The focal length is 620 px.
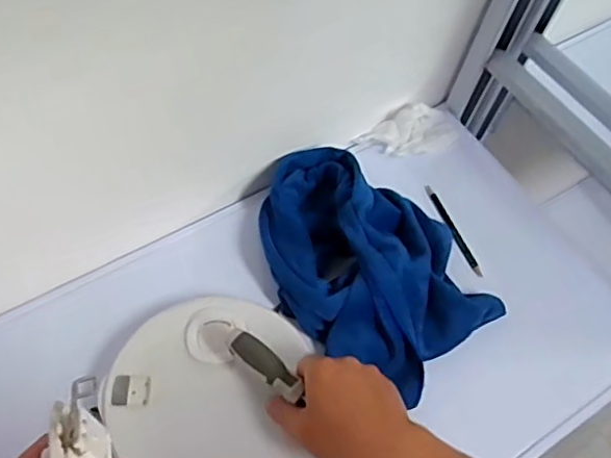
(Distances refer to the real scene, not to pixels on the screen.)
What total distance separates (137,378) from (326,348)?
19.1 centimetres

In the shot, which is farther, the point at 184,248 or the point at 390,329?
the point at 184,248

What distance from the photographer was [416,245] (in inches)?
27.05

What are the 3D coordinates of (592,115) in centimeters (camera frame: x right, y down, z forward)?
(34.4, -13.7, 76.2)

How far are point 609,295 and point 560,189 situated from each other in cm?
25.0

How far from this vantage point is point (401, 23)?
0.740m

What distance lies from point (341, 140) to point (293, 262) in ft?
0.792

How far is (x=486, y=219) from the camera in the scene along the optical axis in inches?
32.97

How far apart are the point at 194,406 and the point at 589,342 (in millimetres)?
506

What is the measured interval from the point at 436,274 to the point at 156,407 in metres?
0.333

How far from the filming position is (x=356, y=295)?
635 millimetres

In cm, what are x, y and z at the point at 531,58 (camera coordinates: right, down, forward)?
(29.1, -22.0, 81.5)

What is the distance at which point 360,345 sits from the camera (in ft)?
2.073

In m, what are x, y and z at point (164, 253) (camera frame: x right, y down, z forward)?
(-0.168, 0.029, 0.727)

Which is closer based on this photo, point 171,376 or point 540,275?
point 171,376

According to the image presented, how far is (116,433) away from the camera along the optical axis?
1.804ft

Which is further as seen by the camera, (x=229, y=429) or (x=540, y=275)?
(x=540, y=275)

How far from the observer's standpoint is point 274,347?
0.605 m

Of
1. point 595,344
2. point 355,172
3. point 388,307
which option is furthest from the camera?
point 595,344

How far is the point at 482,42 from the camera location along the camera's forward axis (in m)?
0.776

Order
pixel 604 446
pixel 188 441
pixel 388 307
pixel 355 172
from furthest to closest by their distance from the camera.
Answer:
pixel 604 446, pixel 355 172, pixel 388 307, pixel 188 441

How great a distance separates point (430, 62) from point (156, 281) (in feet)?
1.427

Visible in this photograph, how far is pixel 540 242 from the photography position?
0.799m
